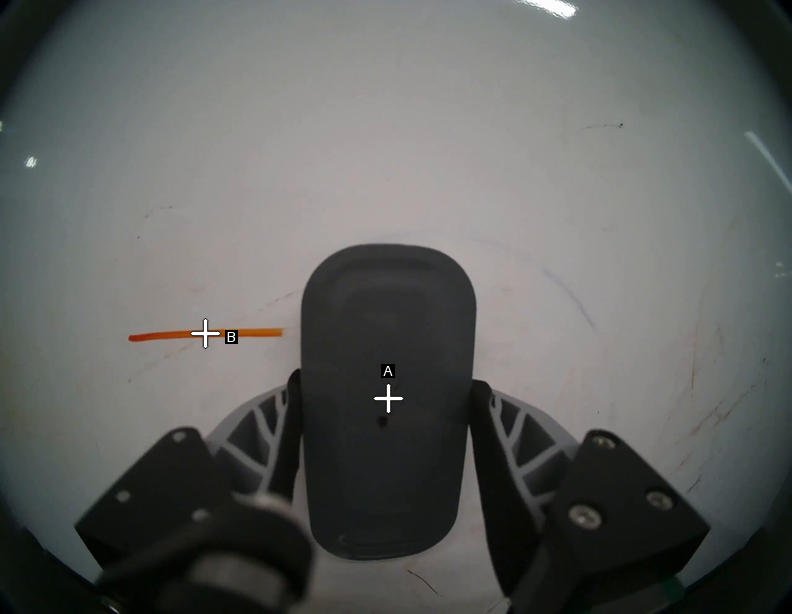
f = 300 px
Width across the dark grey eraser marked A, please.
57 mm
